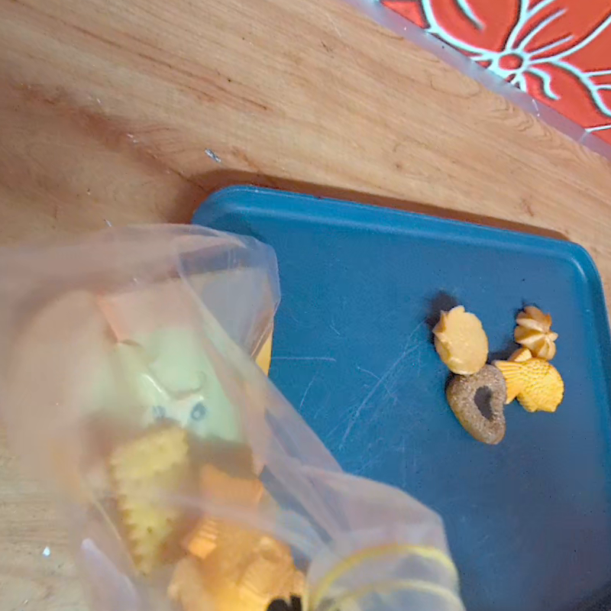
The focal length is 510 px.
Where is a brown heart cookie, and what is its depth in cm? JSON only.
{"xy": [476, 393], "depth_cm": 32.9}
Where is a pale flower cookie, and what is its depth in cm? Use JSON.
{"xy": [460, 339], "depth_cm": 32.1}
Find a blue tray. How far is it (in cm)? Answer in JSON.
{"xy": [537, 505], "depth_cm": 36.5}
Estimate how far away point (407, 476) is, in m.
0.30
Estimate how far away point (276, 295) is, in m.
0.26
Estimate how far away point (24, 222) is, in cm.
21.0
